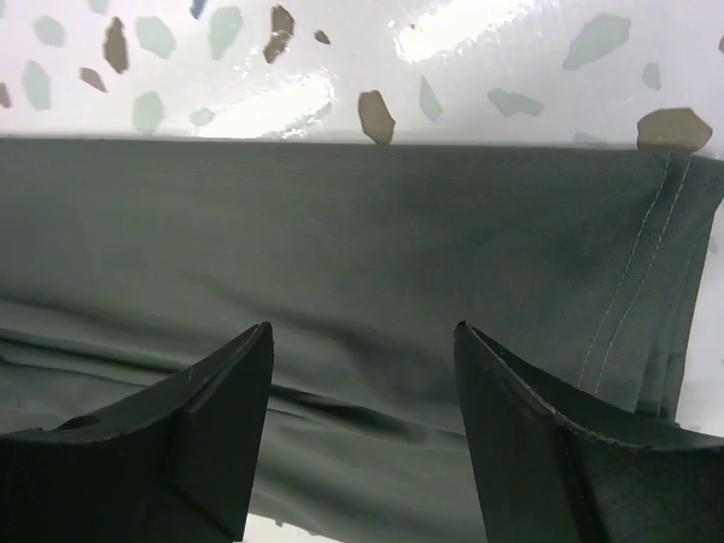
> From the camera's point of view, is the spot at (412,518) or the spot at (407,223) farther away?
spot at (412,518)
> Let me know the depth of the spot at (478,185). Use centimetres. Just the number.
17.3
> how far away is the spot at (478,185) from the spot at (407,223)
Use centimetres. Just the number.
3.1
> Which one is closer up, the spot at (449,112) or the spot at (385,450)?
spot at (449,112)
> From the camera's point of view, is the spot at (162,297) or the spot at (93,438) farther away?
spot at (162,297)
